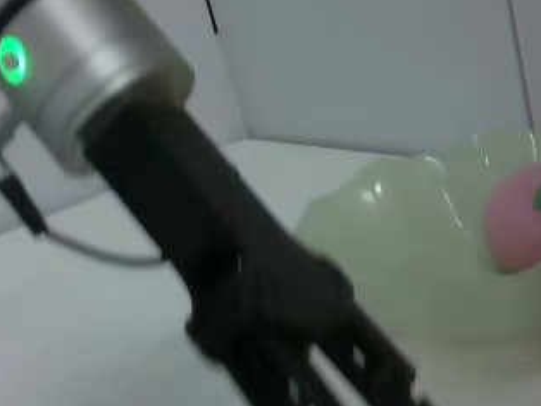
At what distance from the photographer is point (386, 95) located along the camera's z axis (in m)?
0.87

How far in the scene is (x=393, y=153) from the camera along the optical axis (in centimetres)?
89.6

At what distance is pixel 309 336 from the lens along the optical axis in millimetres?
343

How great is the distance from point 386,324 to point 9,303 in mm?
330

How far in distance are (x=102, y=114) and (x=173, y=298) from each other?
343mm

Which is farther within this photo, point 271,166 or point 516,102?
point 271,166

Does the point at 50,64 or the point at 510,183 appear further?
the point at 510,183

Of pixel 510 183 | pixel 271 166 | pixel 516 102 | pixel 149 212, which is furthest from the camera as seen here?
pixel 271 166

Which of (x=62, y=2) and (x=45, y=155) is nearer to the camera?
(x=62, y=2)

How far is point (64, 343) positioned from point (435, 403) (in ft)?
0.92

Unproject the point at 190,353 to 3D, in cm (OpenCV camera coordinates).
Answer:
(-4.6, 8.7, 60.1)

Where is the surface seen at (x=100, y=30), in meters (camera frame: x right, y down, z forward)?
(-0.060, -0.061, 0.370)

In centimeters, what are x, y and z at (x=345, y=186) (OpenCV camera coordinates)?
(4.7, -1.0, 64.8)

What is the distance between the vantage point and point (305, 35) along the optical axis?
93.7 cm

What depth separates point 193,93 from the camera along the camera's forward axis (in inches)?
41.83

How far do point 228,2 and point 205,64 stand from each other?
0.07 meters

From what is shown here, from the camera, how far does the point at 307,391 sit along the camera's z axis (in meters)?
0.33

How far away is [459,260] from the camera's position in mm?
609

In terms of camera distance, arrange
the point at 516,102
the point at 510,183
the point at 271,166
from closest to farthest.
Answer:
1. the point at 510,183
2. the point at 516,102
3. the point at 271,166

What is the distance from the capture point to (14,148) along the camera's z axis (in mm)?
980

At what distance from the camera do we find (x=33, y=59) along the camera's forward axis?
371 mm

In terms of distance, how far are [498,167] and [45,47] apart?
0.35 metres

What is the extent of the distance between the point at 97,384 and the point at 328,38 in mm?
428
